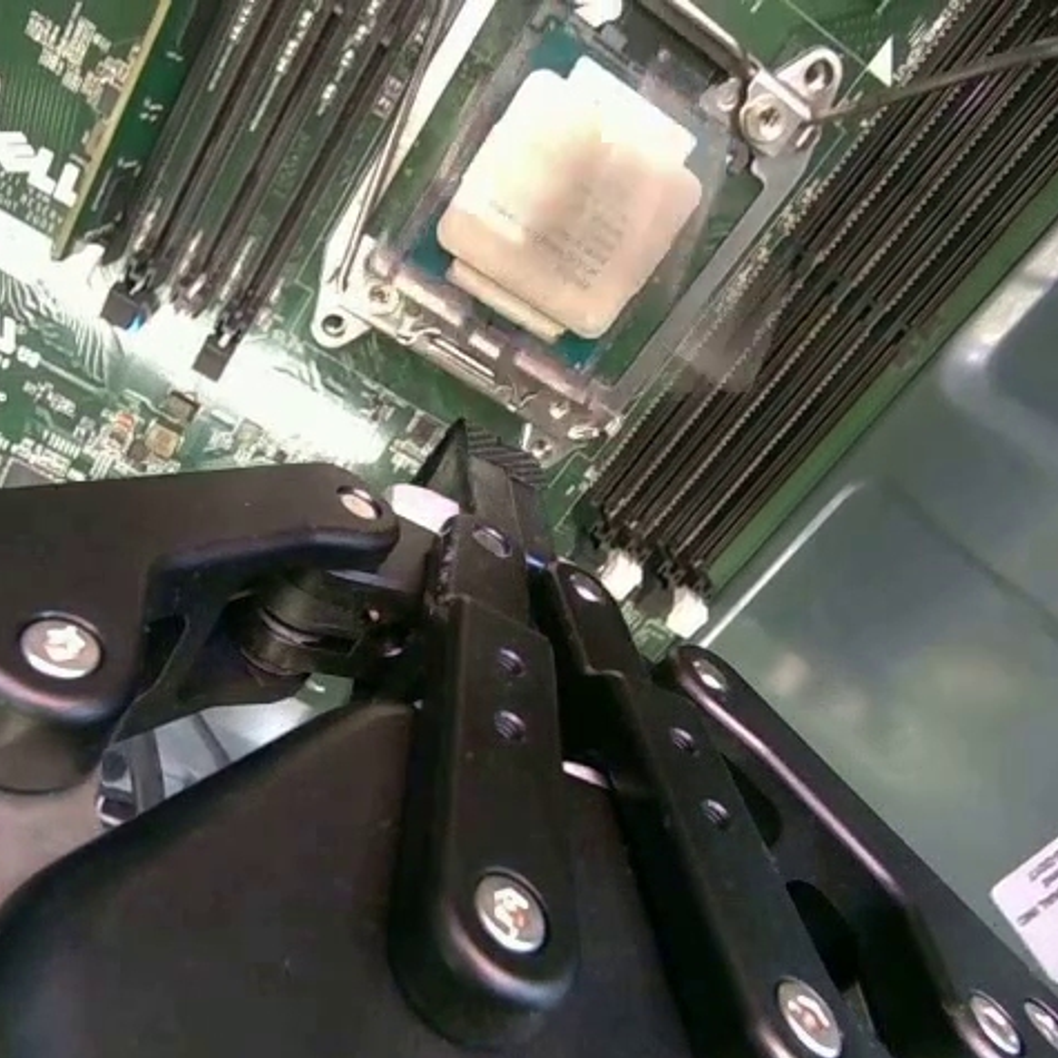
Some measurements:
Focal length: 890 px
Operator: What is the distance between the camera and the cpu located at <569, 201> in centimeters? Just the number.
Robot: 17.8
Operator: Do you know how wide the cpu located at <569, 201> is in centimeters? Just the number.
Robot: 4.4
